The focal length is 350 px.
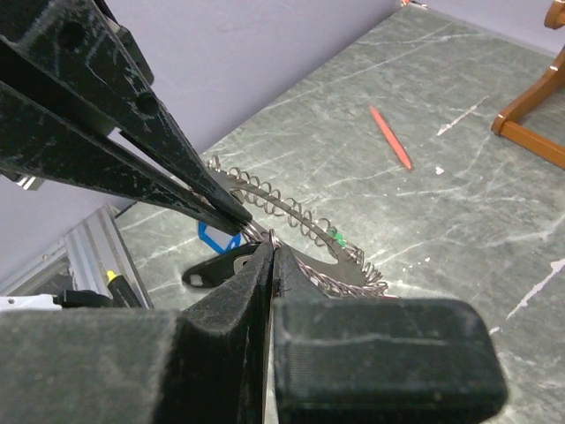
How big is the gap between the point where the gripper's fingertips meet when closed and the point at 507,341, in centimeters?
33.4

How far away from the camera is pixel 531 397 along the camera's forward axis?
330 millimetres

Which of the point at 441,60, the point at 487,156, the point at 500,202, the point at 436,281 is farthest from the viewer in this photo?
the point at 441,60

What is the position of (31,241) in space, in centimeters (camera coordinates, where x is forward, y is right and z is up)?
(59.5, -44.6, -5.5)

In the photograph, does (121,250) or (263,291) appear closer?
(263,291)

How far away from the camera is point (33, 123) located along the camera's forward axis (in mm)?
92

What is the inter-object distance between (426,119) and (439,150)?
0.212 ft

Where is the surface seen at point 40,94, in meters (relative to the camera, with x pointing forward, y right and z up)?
(0.102, -0.074, 0.034)

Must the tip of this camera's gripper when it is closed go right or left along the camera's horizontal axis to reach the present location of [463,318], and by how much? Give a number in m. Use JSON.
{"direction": "right", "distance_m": 0.020}

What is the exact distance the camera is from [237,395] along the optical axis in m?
0.057

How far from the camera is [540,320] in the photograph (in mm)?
360

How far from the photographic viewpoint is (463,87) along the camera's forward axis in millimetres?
550

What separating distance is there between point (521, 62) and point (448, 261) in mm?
367

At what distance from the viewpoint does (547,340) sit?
350 mm

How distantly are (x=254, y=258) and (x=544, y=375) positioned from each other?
1.204 ft

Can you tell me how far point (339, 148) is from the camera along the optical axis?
55.3 cm

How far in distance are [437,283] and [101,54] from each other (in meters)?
0.408

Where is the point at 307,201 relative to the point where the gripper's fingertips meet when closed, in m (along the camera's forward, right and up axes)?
(0.368, 0.031, 0.028)

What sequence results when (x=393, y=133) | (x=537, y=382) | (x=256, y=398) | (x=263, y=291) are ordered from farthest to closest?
1. (x=393, y=133)
2. (x=537, y=382)
3. (x=263, y=291)
4. (x=256, y=398)

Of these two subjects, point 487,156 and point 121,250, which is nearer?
point 487,156

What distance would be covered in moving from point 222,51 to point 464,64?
0.405 metres

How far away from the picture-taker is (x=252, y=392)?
0.214 feet

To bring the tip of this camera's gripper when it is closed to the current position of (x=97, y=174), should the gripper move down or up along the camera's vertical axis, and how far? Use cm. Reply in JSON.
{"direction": "up", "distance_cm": 2.9}

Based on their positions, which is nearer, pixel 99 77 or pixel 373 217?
pixel 99 77

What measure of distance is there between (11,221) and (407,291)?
0.611 m

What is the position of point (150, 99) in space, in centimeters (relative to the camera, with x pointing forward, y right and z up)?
(11.5, -4.6, 3.7)

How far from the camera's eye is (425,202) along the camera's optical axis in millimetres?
465
